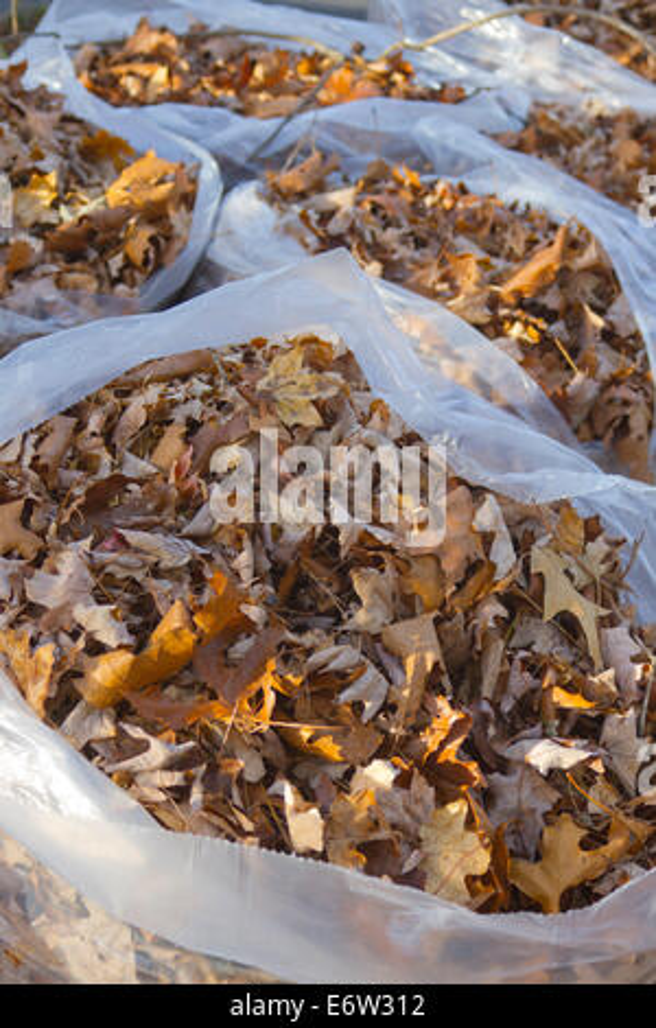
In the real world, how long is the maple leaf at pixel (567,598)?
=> 0.120 meters
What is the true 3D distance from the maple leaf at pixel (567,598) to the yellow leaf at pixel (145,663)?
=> 0.374 meters
